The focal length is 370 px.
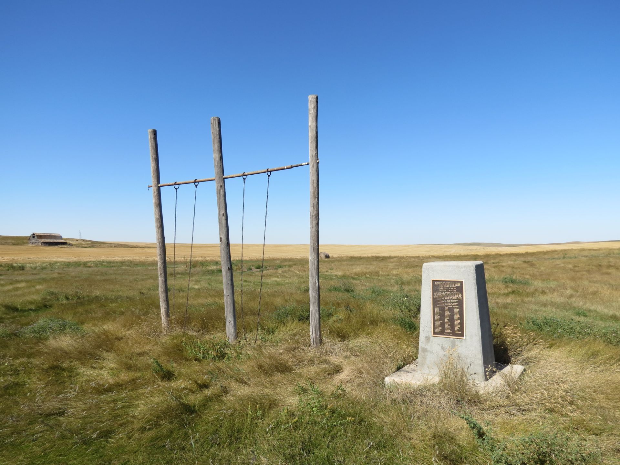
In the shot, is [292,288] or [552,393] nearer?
[552,393]

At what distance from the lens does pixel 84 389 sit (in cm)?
551

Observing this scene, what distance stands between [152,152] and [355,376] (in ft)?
23.8

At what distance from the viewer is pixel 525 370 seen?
5512 millimetres

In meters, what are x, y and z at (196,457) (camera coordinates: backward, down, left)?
(-3.79, 2.31, 1.16)

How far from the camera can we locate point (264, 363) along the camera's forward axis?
5.80 metres

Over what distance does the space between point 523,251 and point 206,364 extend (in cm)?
6292

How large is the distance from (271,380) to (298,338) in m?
1.93

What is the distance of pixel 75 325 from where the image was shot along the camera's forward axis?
30.4ft

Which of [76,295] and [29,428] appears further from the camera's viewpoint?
[76,295]

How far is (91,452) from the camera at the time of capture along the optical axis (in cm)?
397

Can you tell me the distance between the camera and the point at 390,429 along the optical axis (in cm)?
407

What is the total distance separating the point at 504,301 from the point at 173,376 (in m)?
11.5

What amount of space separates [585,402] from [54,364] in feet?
26.4

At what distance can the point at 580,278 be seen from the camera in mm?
18656

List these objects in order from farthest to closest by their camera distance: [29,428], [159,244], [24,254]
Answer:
[24,254]
[159,244]
[29,428]

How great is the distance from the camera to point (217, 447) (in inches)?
155

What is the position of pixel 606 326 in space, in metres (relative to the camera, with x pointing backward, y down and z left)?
(-8.28, 2.11, -6.65)

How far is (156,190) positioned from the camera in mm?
9227

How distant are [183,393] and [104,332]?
13.9ft

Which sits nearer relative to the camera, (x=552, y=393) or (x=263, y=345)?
(x=552, y=393)

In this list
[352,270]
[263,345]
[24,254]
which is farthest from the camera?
[24,254]

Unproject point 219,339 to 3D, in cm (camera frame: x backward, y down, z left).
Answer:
(-776, 224, 191)
